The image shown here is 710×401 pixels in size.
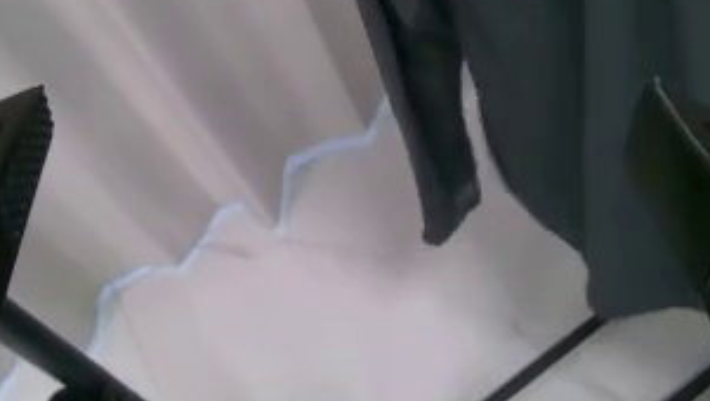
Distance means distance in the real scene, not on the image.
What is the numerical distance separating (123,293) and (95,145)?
1.183 feet

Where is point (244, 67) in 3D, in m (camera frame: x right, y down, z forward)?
(-0.180, -0.216, 1.219)

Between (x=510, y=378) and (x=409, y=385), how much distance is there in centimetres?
14.5

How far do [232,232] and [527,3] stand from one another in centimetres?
96.5

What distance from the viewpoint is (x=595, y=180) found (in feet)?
1.99

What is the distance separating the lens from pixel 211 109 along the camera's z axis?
1.20 m

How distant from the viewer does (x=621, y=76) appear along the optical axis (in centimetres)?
50.8

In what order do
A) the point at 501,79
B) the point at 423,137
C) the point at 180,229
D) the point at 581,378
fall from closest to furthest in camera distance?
the point at 501,79, the point at 423,137, the point at 581,378, the point at 180,229

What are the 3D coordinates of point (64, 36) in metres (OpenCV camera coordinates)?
(-0.390, -0.220, 0.985)

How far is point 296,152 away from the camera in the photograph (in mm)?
1418

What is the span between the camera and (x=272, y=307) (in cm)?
129.2

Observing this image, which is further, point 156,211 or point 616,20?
point 156,211

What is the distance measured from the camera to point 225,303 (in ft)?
4.33

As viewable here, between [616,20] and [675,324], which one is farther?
[675,324]

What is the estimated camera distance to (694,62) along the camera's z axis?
0.47 metres

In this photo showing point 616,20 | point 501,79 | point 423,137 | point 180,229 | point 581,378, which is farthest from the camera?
point 180,229

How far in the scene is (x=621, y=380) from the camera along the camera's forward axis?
1098mm

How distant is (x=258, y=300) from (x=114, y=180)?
317mm

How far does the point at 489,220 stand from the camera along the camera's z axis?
1272mm

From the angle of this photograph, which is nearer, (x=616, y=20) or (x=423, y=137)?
(x=616, y=20)

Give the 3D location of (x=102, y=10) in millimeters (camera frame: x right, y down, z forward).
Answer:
(-335, -252, 976)

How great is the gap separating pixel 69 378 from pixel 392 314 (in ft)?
2.70

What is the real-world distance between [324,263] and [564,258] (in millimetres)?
383
